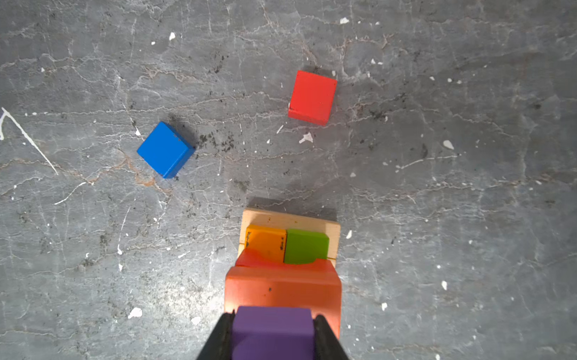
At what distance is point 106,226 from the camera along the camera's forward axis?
0.620 ft

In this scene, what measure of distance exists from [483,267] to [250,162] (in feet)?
0.67

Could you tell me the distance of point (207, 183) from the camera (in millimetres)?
191

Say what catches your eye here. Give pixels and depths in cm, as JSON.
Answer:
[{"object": "purple cube", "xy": [272, 347], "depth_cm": 8.2}, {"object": "blue cube", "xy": [165, 149], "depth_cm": 17.6}, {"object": "orange-red block", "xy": [281, 289], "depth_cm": 11.9}, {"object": "red cube", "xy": [313, 97], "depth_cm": 17.8}]

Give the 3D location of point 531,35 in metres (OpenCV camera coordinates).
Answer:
(0.184, -0.103, 0.198)

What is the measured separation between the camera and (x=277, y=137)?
19.3 cm

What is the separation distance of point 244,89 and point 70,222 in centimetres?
18.0

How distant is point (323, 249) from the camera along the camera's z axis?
16.4 centimetres

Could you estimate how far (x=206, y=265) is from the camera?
0.627ft

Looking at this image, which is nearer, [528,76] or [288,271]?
[288,271]

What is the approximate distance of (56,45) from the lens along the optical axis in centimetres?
18.8

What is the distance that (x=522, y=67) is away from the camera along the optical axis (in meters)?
0.20

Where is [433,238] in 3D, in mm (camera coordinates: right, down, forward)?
(115, 44, 196)

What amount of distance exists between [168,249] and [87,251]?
7.0 centimetres

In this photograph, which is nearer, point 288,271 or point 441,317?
point 288,271

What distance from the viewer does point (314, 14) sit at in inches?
7.62
